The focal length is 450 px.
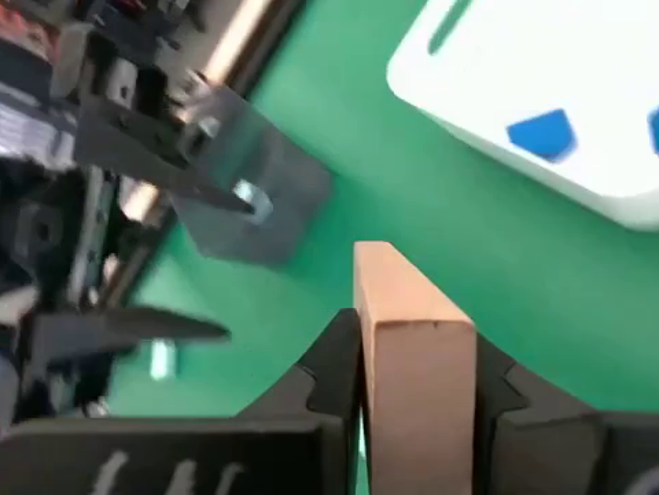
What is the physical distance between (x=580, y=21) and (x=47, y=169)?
341 millimetres

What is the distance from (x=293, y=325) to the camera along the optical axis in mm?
425

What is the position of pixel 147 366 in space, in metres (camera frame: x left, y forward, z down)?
(0.240, 0.591, 0.157)

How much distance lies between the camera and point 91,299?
0.219 metres

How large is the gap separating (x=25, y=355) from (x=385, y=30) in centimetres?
41.8

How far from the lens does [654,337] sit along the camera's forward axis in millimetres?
230

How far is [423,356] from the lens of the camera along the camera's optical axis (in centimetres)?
6.3

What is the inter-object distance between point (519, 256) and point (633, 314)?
0.244 feet

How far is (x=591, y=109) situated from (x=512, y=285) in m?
0.126

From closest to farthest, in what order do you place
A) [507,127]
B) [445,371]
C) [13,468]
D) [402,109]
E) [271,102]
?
1. [13,468]
2. [445,371]
3. [507,127]
4. [402,109]
5. [271,102]

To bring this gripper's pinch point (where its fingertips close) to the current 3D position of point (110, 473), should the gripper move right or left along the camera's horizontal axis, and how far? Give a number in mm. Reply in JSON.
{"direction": "left", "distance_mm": 31}

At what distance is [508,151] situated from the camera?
242mm

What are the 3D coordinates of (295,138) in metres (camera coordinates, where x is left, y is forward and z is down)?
(0.038, 0.510, -0.125)

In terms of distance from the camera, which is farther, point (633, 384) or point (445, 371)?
point (633, 384)

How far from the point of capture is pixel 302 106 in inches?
20.44

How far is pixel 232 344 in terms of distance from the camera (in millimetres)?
480

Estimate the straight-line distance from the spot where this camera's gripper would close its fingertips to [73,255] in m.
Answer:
0.172

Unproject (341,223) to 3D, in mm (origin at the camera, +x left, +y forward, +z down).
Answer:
(-11, 419, -22)

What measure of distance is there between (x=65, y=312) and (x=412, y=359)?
188 mm

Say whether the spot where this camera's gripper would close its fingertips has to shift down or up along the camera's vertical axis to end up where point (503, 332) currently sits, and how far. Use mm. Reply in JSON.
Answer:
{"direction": "down", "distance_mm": 36}

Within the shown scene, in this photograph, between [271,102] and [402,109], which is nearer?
[402,109]

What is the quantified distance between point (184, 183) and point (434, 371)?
16.3 cm

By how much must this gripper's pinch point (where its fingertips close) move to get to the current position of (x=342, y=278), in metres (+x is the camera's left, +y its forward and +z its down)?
(0.001, 0.289, 0.009)

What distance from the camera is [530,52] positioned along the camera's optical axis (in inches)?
12.81

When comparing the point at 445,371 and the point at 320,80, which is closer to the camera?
the point at 445,371

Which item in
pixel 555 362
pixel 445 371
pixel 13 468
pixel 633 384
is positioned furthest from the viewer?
pixel 555 362

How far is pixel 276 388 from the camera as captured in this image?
66 millimetres
